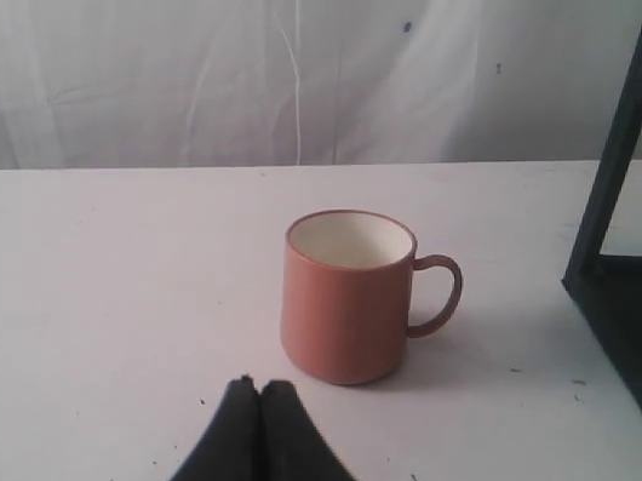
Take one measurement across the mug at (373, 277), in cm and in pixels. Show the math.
Actual span: about 11.0 cm
Edges: (367, 381), (377, 214)
Span in the image = sqrt((377 - 367)^2 + (381 - 214)^2) = 167 px
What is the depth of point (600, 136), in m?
0.774
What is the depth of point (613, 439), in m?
0.347
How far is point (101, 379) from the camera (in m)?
0.390
